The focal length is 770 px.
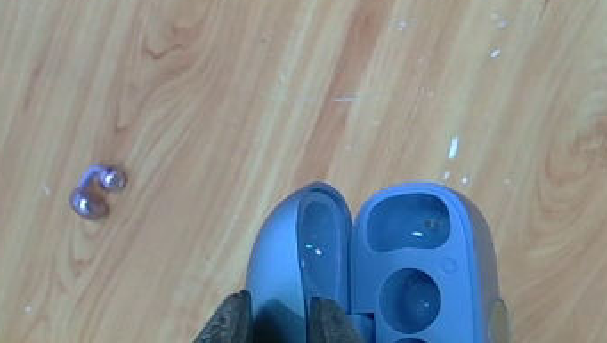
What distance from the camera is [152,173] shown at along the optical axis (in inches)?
14.49

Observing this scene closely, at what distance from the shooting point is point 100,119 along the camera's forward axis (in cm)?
38.7

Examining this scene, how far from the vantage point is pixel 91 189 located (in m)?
0.382

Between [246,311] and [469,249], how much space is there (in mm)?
45

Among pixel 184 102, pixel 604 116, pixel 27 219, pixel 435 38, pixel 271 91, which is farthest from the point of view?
pixel 27 219

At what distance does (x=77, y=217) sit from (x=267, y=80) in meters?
0.127

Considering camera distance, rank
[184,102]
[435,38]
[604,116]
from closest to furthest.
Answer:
[604,116] < [435,38] < [184,102]

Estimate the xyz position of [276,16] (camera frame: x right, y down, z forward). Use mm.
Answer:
(-12, -67, 342)

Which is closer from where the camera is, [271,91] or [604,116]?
[604,116]

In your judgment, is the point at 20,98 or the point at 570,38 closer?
the point at 570,38

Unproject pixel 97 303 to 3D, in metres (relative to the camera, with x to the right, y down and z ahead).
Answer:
(-0.103, 0.066, 0.379)

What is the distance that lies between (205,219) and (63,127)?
0.104 meters

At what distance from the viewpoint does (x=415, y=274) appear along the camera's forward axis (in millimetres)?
150

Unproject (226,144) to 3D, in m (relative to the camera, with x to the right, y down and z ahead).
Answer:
(-0.035, -0.012, 0.348)

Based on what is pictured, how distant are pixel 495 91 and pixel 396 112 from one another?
4.0 cm

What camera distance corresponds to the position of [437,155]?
0.300 metres

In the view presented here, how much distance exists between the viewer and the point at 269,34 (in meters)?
0.342

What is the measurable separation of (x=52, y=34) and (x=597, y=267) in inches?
11.56

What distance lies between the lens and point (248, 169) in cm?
34.2

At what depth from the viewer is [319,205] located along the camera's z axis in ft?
0.503

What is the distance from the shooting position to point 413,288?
0.497 feet

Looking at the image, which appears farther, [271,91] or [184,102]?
[184,102]

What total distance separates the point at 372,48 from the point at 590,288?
12.6cm
